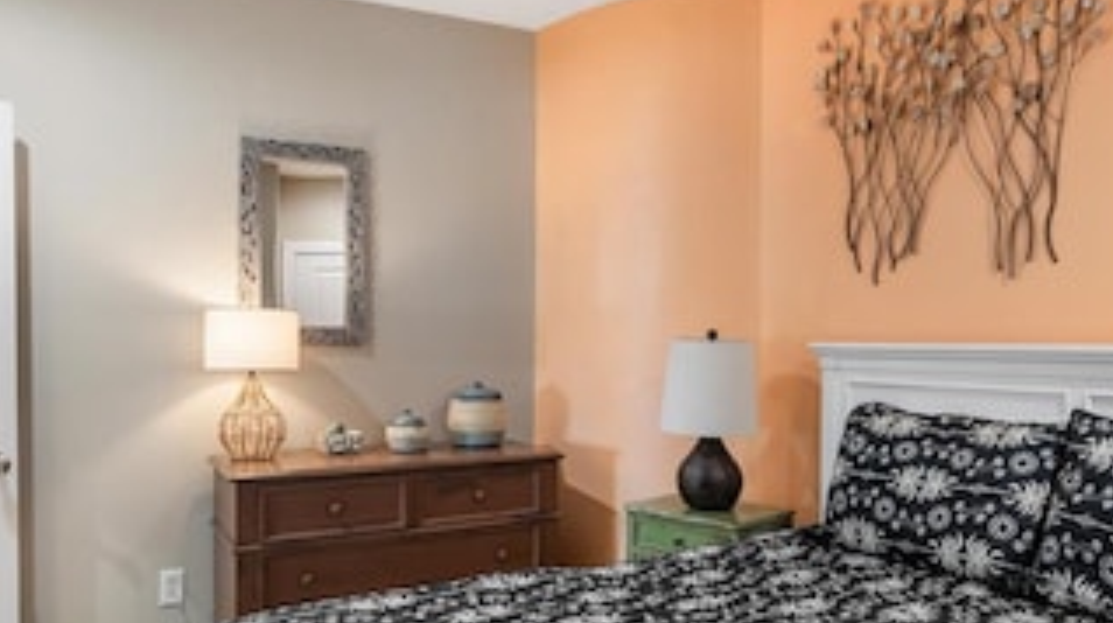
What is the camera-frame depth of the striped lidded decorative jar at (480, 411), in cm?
357.0
